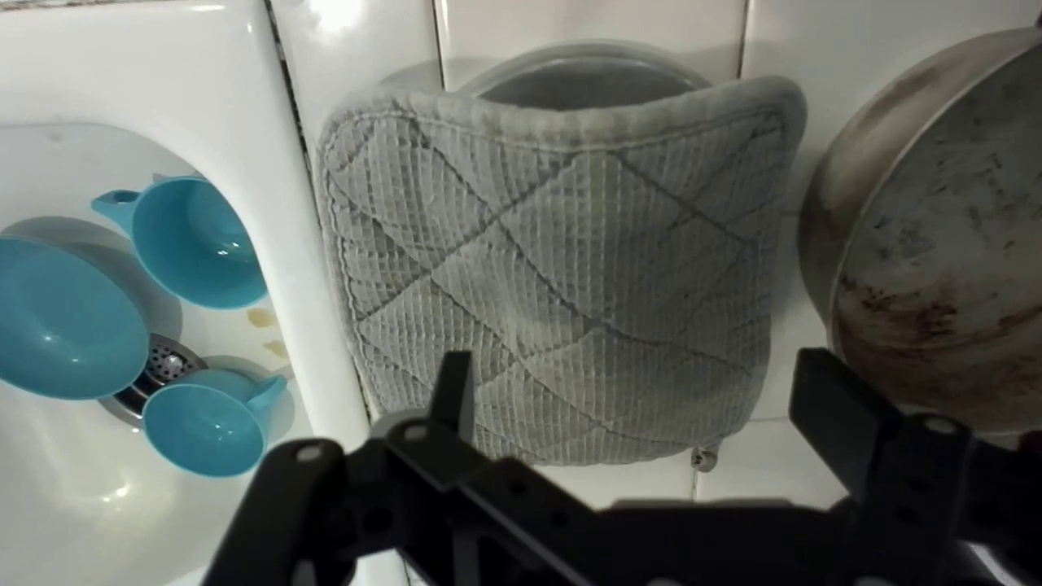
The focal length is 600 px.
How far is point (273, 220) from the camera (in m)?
0.241
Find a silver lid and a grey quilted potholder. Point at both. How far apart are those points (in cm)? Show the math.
Silver lid: pixel (582, 82), depth ≈ 19.7 cm
Grey quilted potholder: pixel (546, 268), depth ≈ 18.2 cm
Offset in the image plane ≈ 6.3 cm
Depth offset = 19.7 - 18.2 = 1.5 cm
Total distance = √(offset in the image plane² + depth offset²) = √(6.3² + 1.5²) = 6.5 cm
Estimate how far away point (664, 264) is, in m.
0.188
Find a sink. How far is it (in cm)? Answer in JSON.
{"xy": [301, 325], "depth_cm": 26.7}
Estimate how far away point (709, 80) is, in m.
0.221
